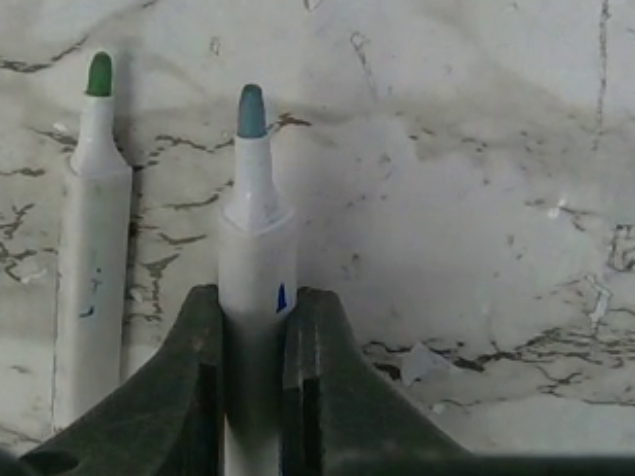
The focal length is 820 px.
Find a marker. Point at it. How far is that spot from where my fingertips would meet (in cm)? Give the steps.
Where the fingertips would meet: at (267, 303), depth ≈ 14.9 cm
Marker: at (97, 190), depth ≈ 14.3 cm
Ahead = object depth - fingertip depth = 14.3 - 14.9 = -0.6 cm
Right of the fingertips ≈ -2.9 cm
Down from the fingertips ≈ -2.1 cm
Straight-line distance = sqrt(ahead^2 + right^2 + down^2) = sqrt((-0.6)^2 + (-2.9)^2 + (-2.1)^2) = 3.6 cm
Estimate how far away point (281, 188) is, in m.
0.146
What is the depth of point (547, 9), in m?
0.129
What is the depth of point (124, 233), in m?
0.150
